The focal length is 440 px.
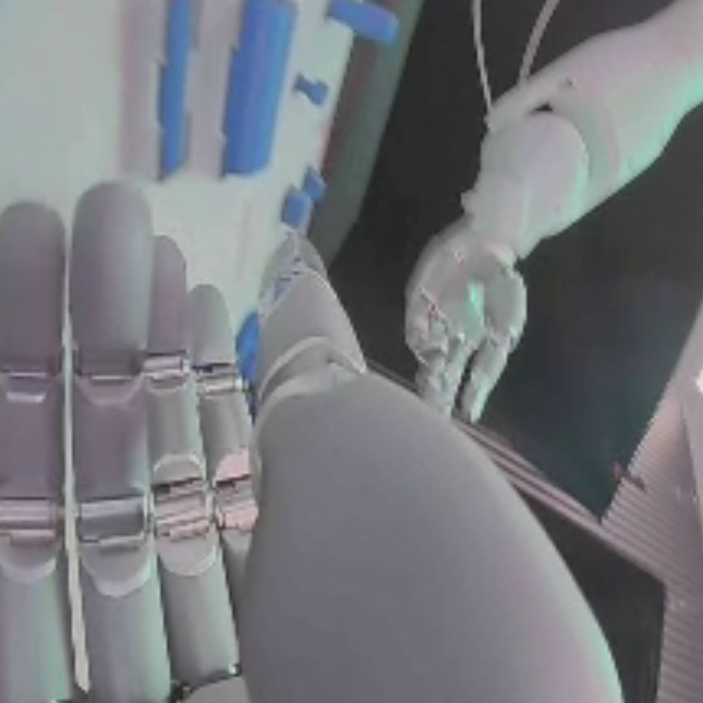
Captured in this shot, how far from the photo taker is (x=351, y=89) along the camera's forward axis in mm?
432

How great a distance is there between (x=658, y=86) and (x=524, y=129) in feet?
0.502

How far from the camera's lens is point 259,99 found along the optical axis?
15.9 centimetres

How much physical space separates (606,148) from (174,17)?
393 millimetres

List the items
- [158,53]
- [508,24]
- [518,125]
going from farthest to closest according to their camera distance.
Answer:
[508,24], [518,125], [158,53]

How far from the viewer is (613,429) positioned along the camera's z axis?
44.35 inches

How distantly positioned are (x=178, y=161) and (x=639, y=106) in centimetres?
42.0

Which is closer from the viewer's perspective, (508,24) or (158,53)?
(158,53)

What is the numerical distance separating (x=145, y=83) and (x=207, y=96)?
0.033 metres

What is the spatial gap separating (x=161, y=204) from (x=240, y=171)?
0.034 metres

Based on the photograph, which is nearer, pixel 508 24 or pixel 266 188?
pixel 266 188

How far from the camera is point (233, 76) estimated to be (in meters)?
0.151

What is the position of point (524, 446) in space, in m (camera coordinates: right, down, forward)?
(0.491, 0.208, 1.186)

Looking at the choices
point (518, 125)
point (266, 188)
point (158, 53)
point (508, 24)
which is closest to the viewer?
point (158, 53)

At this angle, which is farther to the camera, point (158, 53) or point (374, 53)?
point (374, 53)

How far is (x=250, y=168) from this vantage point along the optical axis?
0.179m

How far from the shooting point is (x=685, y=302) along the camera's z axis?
3.090 ft

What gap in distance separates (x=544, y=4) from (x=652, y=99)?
361 mm

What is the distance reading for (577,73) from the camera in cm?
36.0

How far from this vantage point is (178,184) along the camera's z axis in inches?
6.77

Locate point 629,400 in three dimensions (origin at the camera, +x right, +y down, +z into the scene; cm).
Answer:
(76.6, 9.3, 108.4)

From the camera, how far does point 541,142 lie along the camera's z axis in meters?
0.364

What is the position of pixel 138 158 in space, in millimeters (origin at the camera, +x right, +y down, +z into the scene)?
(-70, -53, 134)
